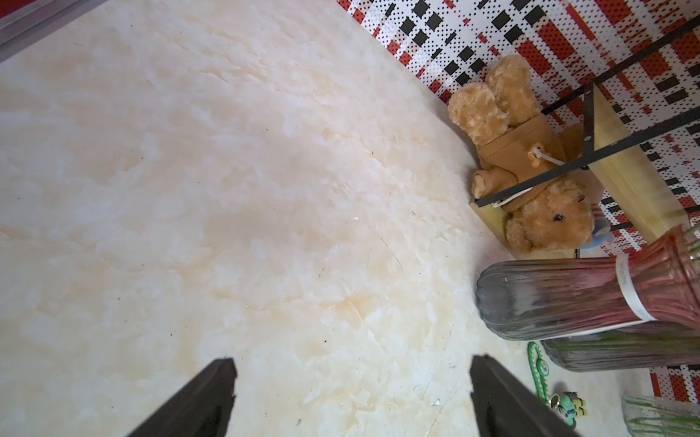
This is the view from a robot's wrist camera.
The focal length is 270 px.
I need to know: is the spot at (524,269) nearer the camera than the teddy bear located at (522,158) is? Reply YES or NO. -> YES
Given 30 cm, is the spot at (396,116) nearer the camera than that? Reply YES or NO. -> NO
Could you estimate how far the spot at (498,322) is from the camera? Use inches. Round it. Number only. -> 15
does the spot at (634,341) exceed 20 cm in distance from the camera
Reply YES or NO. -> YES
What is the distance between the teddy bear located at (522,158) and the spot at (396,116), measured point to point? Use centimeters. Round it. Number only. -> 21
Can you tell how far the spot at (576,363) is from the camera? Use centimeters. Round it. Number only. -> 42
